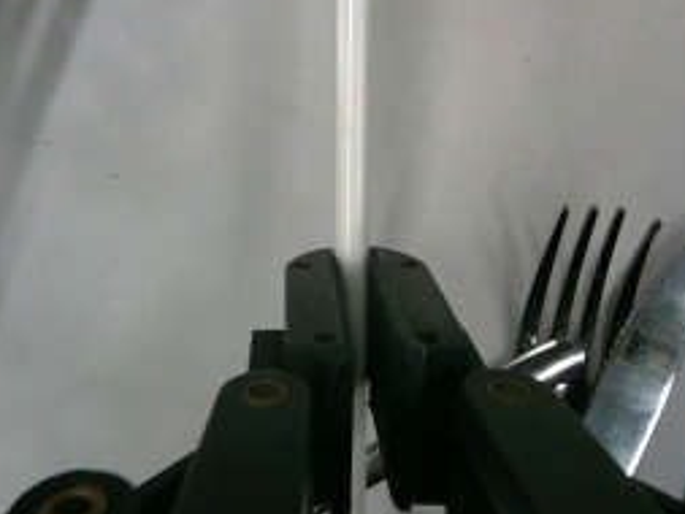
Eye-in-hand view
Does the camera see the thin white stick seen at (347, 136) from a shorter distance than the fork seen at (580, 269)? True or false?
true
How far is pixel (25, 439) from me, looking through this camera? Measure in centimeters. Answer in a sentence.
The range from the camera to pixel (25, 439) is 13.9 centimeters.
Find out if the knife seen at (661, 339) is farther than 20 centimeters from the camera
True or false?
false
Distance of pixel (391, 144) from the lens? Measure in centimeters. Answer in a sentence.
The estimated depth of pixel (391, 144) from the camera is 13.9 centimeters.
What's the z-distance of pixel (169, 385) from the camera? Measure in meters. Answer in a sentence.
Pixel (169, 385) is at a depth of 0.139 meters.
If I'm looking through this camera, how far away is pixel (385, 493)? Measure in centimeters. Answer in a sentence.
Measured from the camera, pixel (385, 493) is 13.3 centimeters away.
